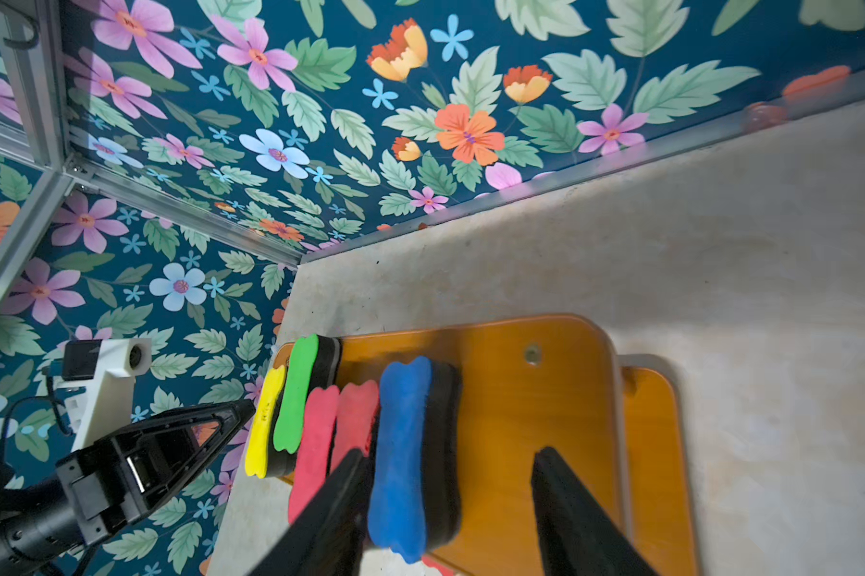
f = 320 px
Prompt: Tell me how to nudge the arm so it's aiming right at the blue eraser.
Response: Jog 1.9 cm left and 4.7 cm down.

Prompt: From the fingertips, how far forward (along the gripper axis) is the blue eraser?
Response: Approx. 1.7 cm.

